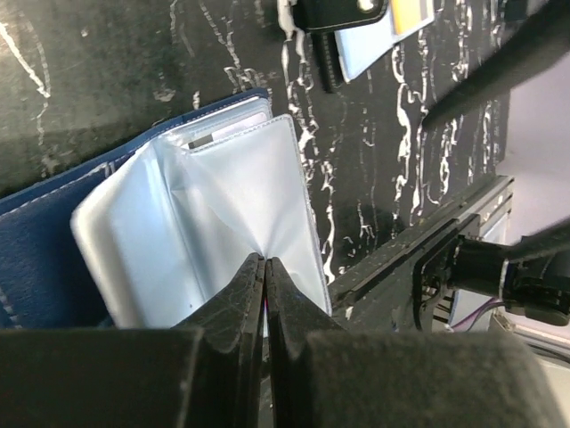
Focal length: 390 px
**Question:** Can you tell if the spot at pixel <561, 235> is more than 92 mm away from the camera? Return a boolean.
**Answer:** True

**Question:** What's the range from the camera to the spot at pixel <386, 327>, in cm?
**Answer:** Roughly 37.4 cm.

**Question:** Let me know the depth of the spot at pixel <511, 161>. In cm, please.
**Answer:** Maybe 66.8 cm.

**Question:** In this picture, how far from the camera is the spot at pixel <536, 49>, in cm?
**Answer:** It's roughly 12.4 cm from the lens.

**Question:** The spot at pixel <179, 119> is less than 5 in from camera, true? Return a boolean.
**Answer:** False

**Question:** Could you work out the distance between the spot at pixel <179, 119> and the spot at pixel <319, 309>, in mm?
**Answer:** ~113 mm

